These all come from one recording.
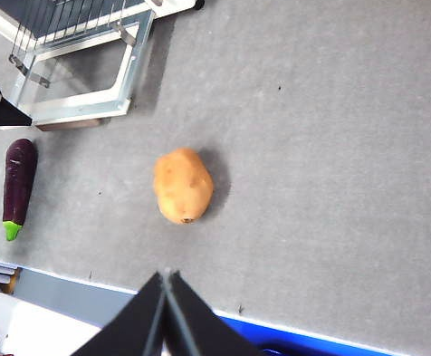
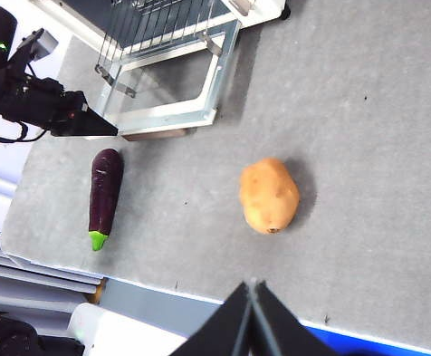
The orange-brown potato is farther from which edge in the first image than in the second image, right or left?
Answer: Right.
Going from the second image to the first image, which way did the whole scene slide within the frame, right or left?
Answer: Left.
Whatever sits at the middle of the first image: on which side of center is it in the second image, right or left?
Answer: Right.
